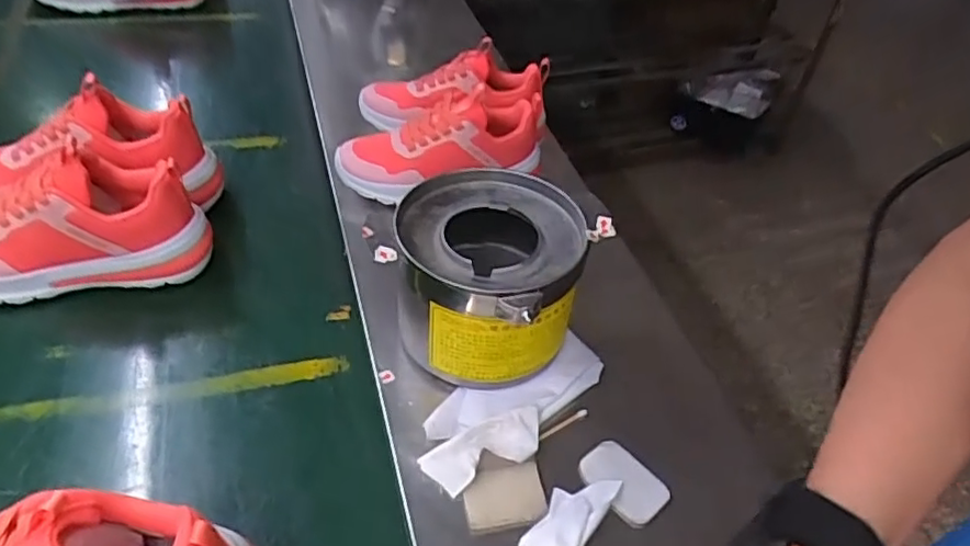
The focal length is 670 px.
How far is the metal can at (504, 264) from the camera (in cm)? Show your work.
Endpoints: (492, 168), (492, 386)
Real size ≈ 17.3 cm
Apparent size = 386 - 168 = 218 px
Distance = focal length * real size / apparent size = 670 * 17.3 / 218 = 53.2 cm
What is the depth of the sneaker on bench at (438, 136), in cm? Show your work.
Endpoints: (334, 168), (543, 119)
Real size ≈ 21.6 cm
Apparent size = sqrt((543 - 334)^2 + (168 - 119)^2) = 215 px
Distance = focal length * real size / apparent size = 670 * 21.6 / 215 = 67.3 cm
